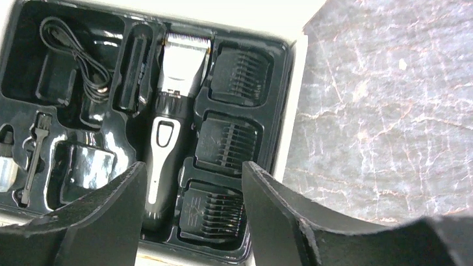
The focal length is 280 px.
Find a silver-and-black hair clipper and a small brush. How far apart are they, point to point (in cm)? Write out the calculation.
Silver-and-black hair clipper: at (187, 49), depth ≈ 25.8 cm
Small brush: at (42, 127), depth ≈ 24.9 cm
Gap across the image ≈ 14.8 cm
Depth gap = 25.8 - 24.9 = 0.9 cm
Distance = √(gap across the image² + depth gap²) = √(14.8² + 0.9²) = 14.8 cm
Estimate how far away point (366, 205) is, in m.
0.277
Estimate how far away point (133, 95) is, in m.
0.250
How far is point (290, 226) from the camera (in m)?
0.074
